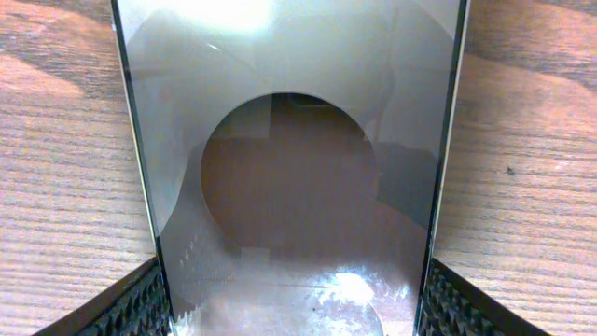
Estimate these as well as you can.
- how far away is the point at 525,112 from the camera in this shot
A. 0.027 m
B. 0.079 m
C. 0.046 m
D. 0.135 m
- B. 0.079 m
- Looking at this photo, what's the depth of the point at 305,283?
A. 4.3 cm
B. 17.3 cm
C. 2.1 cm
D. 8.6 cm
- D. 8.6 cm
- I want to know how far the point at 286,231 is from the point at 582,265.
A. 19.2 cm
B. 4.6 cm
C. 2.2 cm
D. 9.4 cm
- D. 9.4 cm
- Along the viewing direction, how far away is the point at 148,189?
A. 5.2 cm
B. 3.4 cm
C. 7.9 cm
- C. 7.9 cm
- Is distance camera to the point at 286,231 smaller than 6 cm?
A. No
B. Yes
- A. No
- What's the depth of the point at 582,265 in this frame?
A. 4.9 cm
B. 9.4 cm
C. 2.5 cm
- B. 9.4 cm
